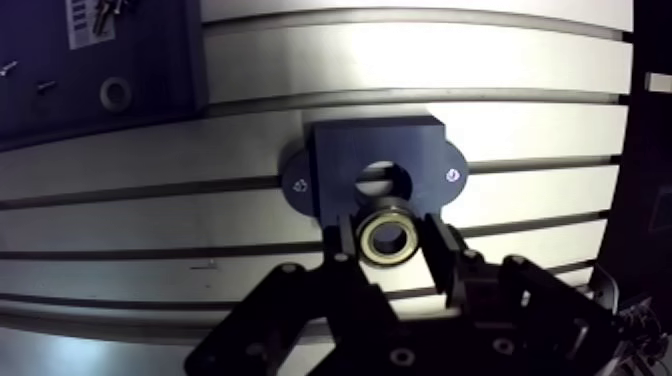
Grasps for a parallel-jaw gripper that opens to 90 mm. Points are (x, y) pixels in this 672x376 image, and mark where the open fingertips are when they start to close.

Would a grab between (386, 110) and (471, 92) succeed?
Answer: No

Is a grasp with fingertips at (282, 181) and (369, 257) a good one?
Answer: No

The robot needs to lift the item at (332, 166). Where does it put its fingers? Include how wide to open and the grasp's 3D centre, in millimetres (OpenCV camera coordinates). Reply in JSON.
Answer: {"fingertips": [[372, 94], [388, 205]], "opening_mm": 73, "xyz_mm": [36, -24, 231]}

